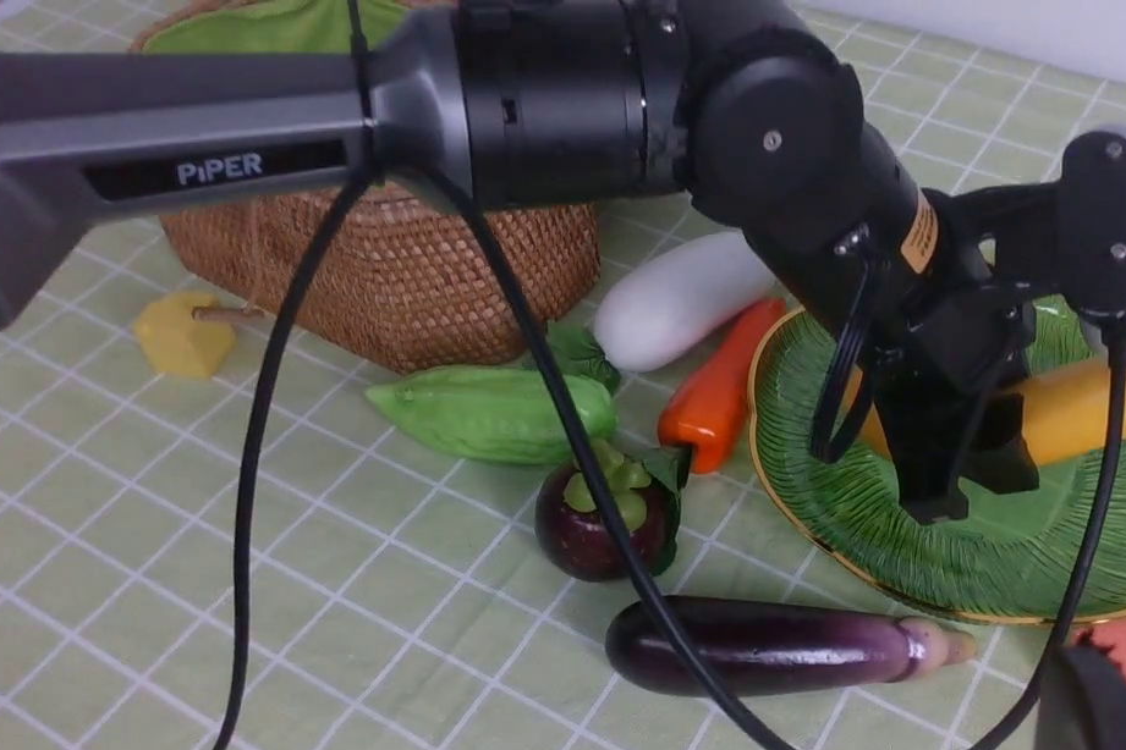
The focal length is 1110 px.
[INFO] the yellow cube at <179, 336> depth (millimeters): 619
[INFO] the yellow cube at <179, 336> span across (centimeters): 5
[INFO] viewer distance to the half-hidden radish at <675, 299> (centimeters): 61
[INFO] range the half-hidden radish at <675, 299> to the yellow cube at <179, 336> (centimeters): 28
